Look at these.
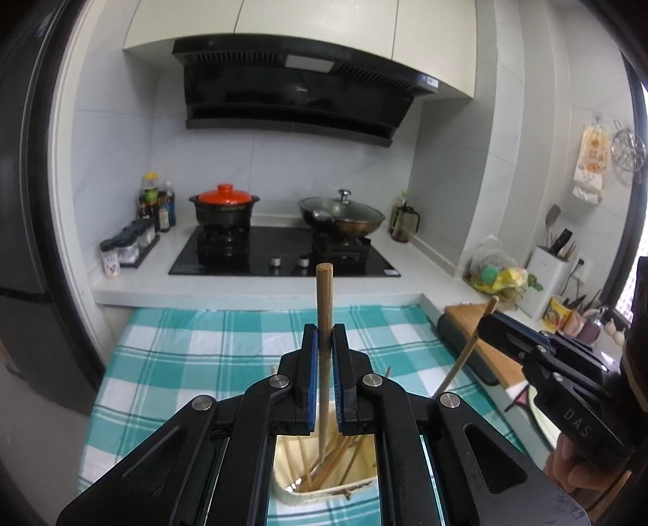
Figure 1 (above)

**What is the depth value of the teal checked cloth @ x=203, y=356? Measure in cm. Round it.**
48 cm

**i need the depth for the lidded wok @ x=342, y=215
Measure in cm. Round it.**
79 cm

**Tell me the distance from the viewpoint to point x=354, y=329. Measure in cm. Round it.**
64 cm

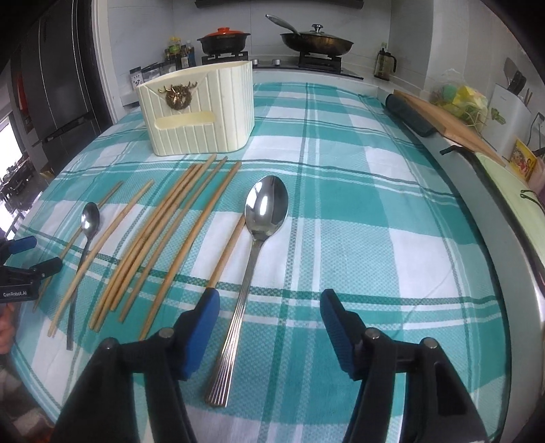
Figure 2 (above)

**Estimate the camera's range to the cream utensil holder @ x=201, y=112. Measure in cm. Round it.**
23 cm

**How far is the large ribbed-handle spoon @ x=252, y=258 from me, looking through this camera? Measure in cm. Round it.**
17 cm

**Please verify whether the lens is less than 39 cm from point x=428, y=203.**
yes

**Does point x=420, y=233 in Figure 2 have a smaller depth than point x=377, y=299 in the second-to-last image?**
yes

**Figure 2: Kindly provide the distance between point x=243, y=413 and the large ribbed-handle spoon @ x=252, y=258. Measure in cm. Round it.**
12 cm

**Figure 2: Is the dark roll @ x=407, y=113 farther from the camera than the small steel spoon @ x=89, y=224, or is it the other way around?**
the dark roll

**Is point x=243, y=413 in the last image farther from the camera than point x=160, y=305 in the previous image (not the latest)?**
no

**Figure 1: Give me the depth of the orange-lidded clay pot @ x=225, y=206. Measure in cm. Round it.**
72 cm

